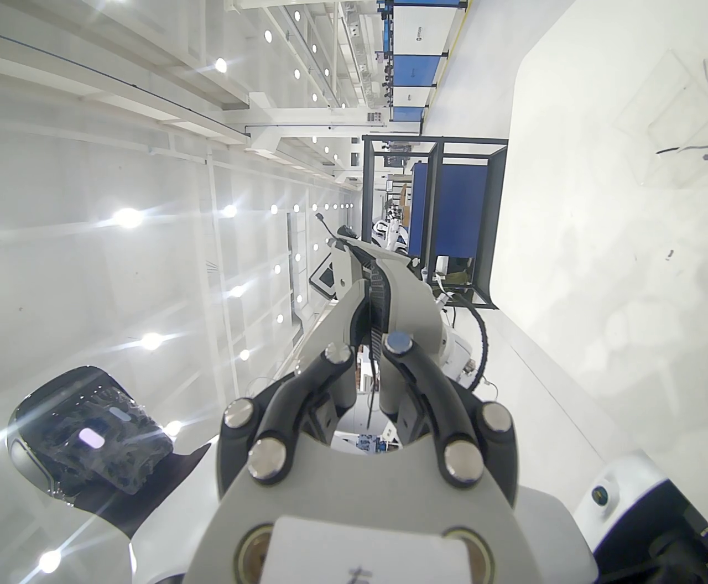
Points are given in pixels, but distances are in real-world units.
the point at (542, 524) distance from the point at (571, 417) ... 46 inches
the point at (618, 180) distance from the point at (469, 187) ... 56 inches
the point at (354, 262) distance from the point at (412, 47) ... 228 inches
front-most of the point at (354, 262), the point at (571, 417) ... the point at (354, 262)
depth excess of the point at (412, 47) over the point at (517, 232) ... 148 inches
